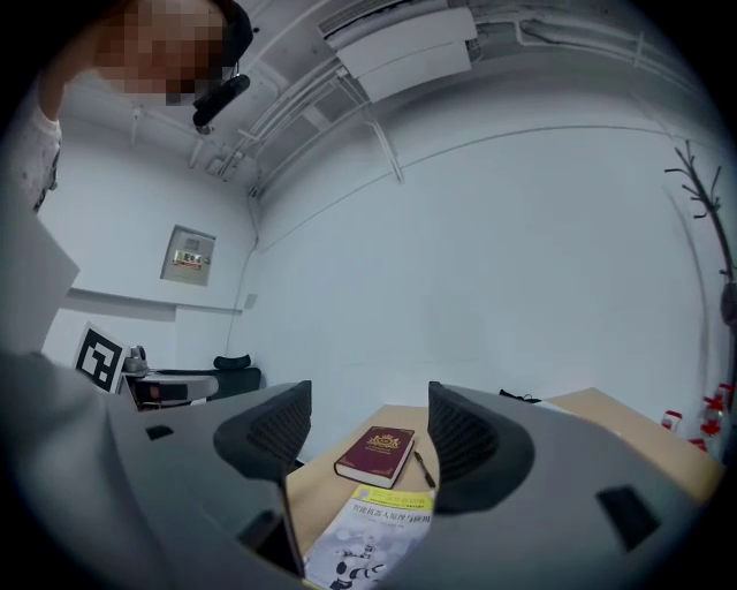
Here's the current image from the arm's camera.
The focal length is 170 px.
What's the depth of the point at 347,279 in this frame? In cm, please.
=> 104.9 centimeters.
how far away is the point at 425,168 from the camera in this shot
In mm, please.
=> 877 millimeters.
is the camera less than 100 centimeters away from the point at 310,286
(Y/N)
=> N.
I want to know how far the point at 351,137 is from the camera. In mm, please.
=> 1250 millimeters.
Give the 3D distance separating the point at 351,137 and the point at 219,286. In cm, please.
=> 188.6 centimeters.
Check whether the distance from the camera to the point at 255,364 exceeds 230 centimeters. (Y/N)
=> N.
